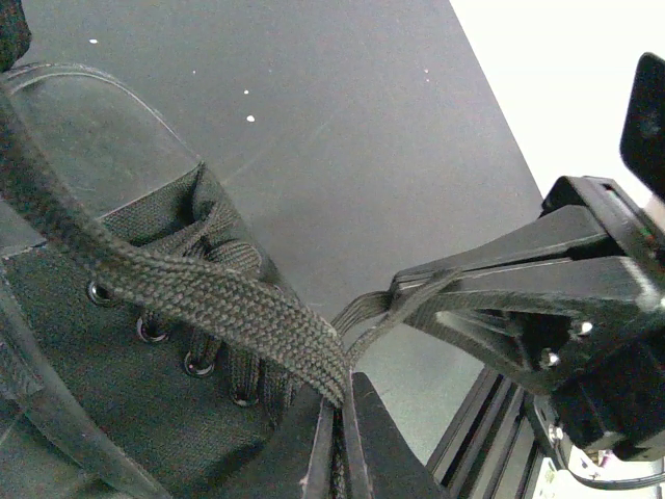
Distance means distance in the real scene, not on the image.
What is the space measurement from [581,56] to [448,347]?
51.4 cm

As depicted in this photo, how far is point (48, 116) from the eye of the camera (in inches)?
4.48

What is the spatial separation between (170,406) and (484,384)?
0.272 metres

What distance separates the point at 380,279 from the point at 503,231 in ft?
0.816

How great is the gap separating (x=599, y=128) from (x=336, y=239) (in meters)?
0.536

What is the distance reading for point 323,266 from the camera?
23.3 centimetres

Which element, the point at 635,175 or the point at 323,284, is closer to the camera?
the point at 635,175

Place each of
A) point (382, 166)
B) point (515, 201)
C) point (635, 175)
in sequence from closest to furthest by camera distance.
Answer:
point (635, 175) < point (382, 166) < point (515, 201)

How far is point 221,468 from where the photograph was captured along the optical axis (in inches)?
4.72

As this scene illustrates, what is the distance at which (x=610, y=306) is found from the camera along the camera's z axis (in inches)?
4.98

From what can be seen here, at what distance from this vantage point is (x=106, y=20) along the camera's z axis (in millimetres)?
182

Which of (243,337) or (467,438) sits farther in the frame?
(467,438)

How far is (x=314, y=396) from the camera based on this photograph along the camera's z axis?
77 mm

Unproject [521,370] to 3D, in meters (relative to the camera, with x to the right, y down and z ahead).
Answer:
(0.073, 0.046, 0.158)

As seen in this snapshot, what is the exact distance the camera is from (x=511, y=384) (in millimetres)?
350

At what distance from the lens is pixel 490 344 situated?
0.159m

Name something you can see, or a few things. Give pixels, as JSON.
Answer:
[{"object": "flat black lace", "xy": [209, 301]}]

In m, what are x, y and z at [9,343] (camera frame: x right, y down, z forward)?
(-0.085, 0.024, 0.106)
